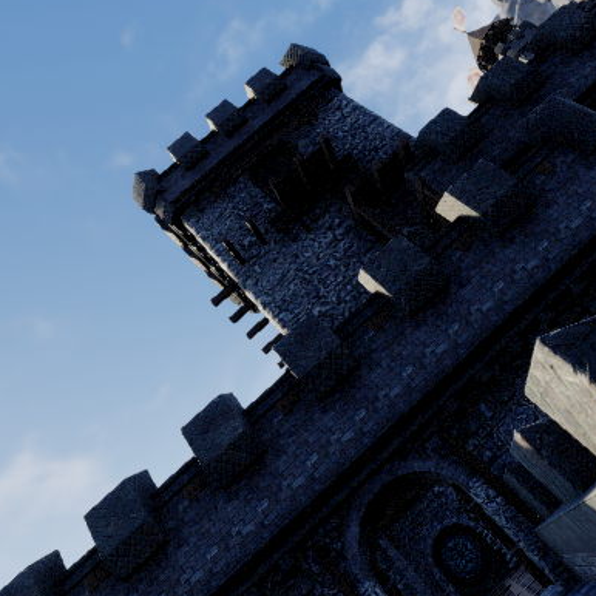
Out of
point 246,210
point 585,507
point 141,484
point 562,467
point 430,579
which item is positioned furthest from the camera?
point 430,579

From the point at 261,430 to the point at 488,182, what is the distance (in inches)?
330

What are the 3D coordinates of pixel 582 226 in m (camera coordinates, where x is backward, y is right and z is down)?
(-11.62, 6.86, -1.72)

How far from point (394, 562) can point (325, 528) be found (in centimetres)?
1806

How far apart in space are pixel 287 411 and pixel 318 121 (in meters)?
16.2

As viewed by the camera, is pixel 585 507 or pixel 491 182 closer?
pixel 585 507

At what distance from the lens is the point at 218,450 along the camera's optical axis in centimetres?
1148

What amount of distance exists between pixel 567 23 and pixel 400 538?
81.3 ft

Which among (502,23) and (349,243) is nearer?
(349,243)

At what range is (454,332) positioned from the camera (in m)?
11.5

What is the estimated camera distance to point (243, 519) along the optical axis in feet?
36.3

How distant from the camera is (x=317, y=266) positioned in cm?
1980

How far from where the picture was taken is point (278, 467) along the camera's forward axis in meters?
11.4

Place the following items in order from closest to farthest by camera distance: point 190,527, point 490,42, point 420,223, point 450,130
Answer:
point 190,527, point 450,130, point 420,223, point 490,42

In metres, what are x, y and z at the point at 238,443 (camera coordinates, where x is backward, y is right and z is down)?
(-11.46, -1.35, 3.40)

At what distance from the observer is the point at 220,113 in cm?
2460

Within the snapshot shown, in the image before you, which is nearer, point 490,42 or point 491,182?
point 491,182

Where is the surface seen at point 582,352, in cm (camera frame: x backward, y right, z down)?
(-338, 201, 38)

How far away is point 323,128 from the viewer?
23.3 m

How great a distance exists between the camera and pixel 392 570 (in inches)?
1011

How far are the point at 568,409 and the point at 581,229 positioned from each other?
9.27 meters

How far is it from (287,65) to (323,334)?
1880cm

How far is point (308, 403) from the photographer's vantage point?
11.8 m
